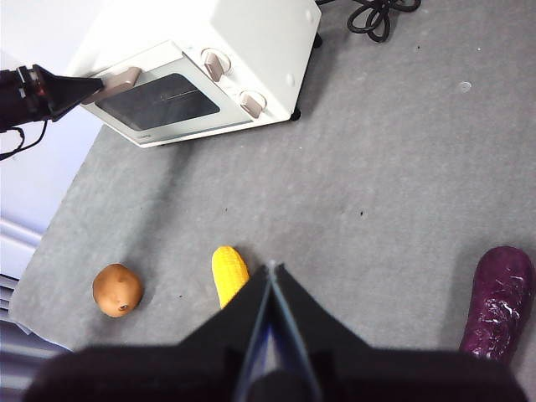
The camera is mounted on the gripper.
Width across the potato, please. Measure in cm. 7.8 cm
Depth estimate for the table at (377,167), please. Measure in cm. 44.2 cm
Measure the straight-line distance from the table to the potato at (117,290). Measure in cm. 39.1 cm
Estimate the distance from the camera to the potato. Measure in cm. 53.6 cm
